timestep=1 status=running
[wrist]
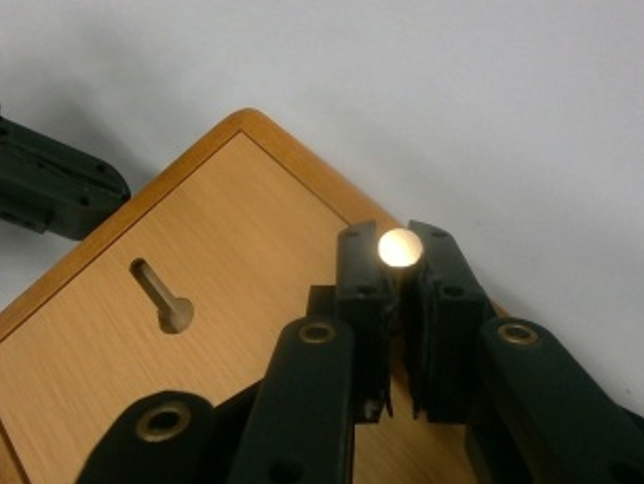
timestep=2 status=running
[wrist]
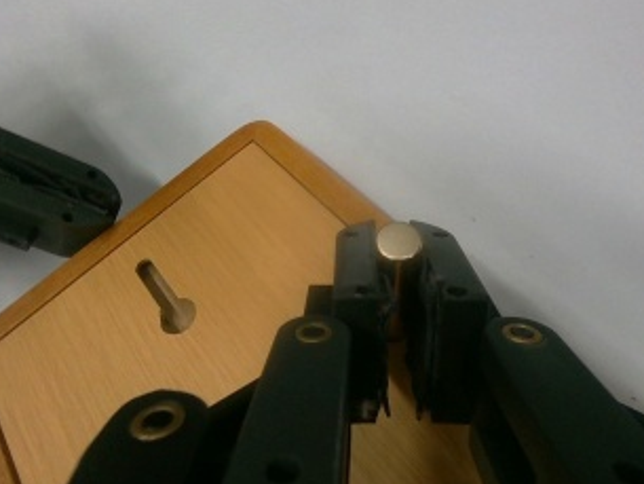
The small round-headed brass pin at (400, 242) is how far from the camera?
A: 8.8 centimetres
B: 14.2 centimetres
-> A
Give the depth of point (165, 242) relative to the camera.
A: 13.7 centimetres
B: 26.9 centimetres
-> A
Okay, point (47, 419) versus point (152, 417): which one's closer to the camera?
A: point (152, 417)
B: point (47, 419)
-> A
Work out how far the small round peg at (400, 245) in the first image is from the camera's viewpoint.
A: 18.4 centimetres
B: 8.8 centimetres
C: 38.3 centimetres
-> B
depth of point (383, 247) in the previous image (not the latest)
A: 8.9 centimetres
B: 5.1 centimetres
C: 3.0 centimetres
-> A
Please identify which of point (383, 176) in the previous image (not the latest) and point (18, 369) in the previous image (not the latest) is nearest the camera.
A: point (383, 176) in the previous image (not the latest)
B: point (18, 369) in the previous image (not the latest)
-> B
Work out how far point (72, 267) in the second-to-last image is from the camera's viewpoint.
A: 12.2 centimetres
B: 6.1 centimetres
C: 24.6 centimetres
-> A
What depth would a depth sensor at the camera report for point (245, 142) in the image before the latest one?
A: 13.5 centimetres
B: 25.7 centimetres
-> A
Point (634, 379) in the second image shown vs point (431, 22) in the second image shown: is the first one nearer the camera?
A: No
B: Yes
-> B
